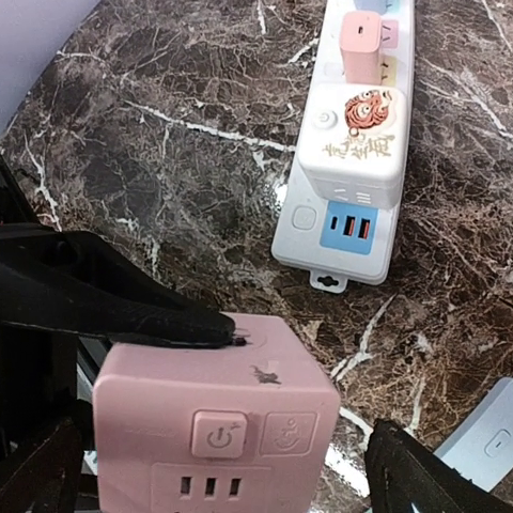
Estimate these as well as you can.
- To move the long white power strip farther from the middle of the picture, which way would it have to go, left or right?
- right
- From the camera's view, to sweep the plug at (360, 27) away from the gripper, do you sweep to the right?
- yes
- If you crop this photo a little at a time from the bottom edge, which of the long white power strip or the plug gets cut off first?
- the long white power strip
